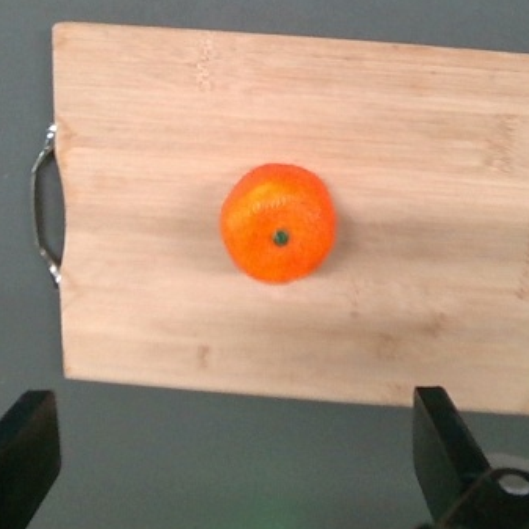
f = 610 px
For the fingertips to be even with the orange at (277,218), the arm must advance 170 mm.
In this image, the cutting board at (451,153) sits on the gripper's right.
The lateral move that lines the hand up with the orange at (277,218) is 10 mm right.
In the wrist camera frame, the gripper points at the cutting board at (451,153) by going up.
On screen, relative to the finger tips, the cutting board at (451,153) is higher.
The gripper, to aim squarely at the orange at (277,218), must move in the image up.
